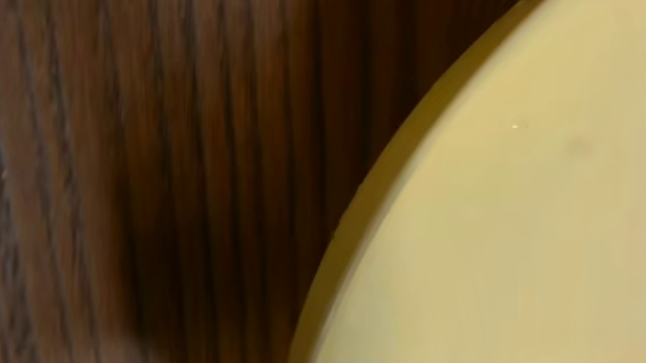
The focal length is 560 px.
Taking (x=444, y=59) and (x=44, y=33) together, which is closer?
(x=44, y=33)

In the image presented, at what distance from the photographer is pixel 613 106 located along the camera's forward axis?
4.60 inches

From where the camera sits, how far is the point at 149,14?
0.300 feet

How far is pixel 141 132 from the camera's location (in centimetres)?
9.6

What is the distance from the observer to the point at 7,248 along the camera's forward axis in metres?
0.092

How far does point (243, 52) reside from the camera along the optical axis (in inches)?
3.91

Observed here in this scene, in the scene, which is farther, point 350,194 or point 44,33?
point 350,194

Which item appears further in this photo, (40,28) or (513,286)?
(513,286)

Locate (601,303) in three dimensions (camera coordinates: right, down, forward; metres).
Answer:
(0.064, 0.028, 0.132)

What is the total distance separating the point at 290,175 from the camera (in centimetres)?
10.9

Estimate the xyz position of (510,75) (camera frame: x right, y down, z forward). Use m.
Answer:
(0.033, -0.019, 0.103)

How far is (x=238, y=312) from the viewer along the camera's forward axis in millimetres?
113

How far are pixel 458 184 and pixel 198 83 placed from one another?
5.0 centimetres

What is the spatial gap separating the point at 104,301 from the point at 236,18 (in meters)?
0.057

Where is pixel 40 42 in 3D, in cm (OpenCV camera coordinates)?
(-4.4, -2.2, 8.6)

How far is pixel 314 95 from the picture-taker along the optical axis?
10.7cm

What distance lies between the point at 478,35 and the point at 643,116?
38 millimetres

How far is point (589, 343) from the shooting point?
13.4 cm

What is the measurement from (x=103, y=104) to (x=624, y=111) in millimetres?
101

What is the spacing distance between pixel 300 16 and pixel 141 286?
0.058m

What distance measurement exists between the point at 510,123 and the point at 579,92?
1.7cm
